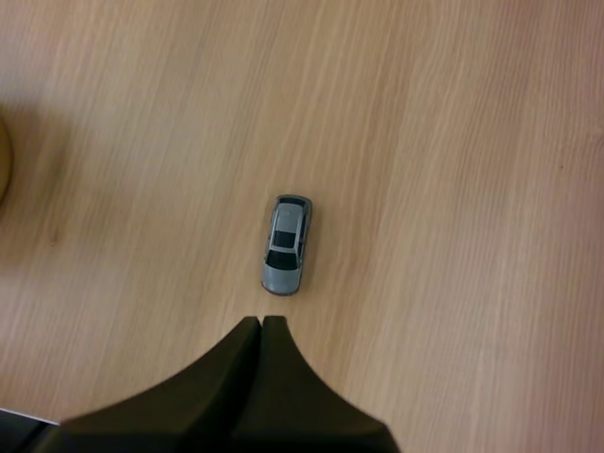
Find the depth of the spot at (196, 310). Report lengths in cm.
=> Depth: 26.0 cm.
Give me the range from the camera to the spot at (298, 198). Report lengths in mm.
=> Estimated at 251 mm.
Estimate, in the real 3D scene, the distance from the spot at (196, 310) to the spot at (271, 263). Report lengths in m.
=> Roughly 0.067 m in a straight line.
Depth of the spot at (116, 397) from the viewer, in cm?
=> 25.4 cm.
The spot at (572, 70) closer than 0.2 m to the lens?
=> No
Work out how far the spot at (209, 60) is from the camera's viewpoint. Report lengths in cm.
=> Around 27.9 cm.
